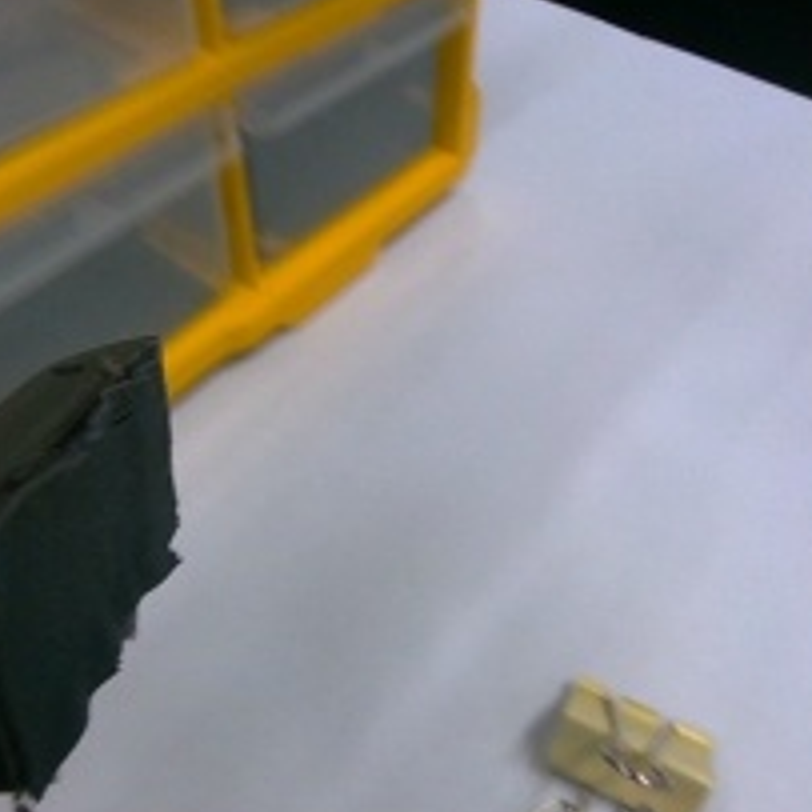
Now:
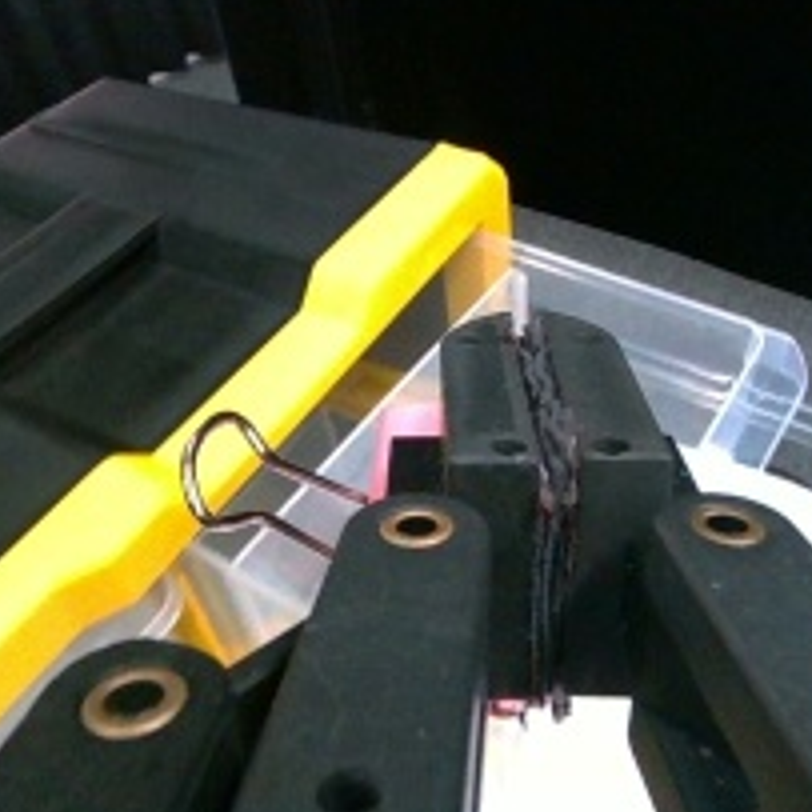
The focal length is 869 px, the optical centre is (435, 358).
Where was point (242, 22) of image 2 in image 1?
out of view
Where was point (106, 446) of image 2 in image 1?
out of view
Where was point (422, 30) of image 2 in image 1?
out of view
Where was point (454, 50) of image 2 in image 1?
out of view
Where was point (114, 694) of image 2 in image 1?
on the gripper
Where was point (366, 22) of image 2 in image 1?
out of view
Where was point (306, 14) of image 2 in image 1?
out of view
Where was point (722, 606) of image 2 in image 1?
on the gripper
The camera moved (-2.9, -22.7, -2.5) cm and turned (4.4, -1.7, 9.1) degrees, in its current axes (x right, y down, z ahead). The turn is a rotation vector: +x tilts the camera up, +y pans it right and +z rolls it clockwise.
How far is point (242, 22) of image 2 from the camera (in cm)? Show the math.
Match in image 1: out of view, so can't triangulate
Estimated depth: about 151.3 cm
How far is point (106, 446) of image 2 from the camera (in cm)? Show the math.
Match in image 1: out of view, so can't triangulate
Estimated depth: about 17.2 cm
